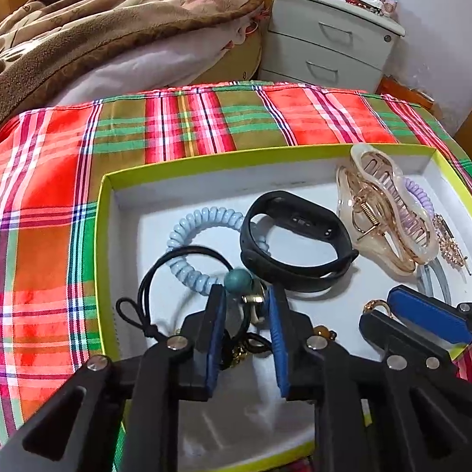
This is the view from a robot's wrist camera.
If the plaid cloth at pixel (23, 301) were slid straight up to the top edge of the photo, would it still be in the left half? yes
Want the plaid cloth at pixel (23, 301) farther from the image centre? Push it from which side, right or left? right
